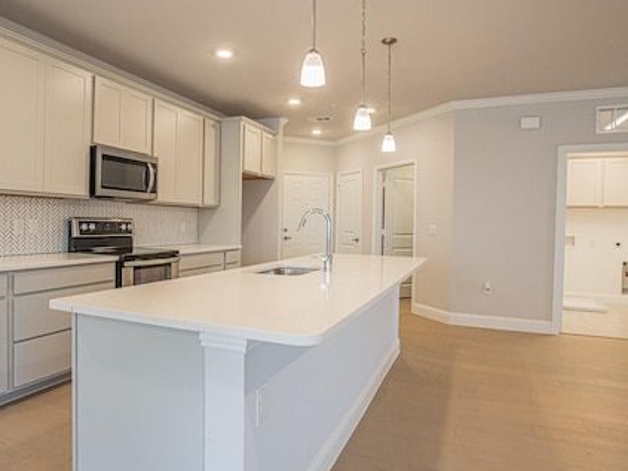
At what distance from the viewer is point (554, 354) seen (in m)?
4.37

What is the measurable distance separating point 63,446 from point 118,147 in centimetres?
233

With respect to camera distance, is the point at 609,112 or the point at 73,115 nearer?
the point at 73,115

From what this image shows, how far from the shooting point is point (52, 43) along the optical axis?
333 centimetres

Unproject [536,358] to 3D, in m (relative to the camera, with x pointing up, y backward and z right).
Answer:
(-1.07, -4.20, 1.91)

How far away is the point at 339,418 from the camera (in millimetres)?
2396

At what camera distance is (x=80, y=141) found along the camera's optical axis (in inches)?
129

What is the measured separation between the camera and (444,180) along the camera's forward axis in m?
5.54

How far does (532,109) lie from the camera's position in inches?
202

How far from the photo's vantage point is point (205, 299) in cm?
166

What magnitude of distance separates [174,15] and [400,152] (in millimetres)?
3956

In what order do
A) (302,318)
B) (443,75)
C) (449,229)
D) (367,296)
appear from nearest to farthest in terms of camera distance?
1. (302,318)
2. (367,296)
3. (443,75)
4. (449,229)

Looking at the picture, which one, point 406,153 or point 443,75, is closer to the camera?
point 443,75

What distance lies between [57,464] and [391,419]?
5.93ft

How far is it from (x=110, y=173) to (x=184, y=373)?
8.47ft

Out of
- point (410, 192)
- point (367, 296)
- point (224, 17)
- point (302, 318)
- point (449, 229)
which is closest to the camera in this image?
point (302, 318)

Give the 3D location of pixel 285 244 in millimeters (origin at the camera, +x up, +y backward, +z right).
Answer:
(-134, -6958, -454)

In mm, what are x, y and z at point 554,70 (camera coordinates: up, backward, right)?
(1476, -4283, 2123)

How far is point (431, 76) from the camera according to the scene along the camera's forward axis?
4.37 m

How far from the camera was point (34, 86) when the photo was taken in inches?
113

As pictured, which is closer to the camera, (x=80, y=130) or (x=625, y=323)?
(x=80, y=130)

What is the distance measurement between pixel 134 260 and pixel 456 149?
3775 mm

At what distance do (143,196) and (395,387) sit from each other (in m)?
2.58
